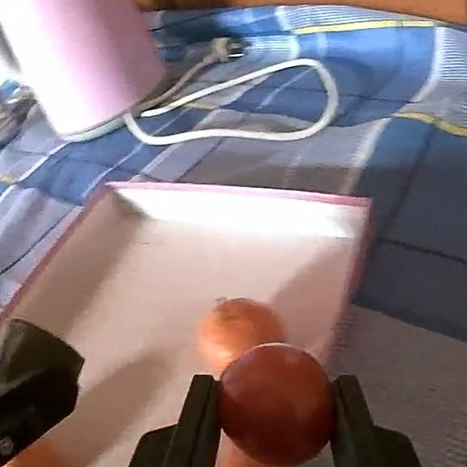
Toward the pink-edged tray at pixel (133, 274), the round fruit at pixel (277, 398) must move in the image in this vertical direction: up.
In this photo, the way the pink-edged tray at pixel (133, 274) must go, left or right, to reach the round fruit at pixel (277, 398) is right.
Pushing the round fruit at pixel (277, 398) to the pink-edged tray at pixel (133, 274) moves it, in depth from the camera, farther
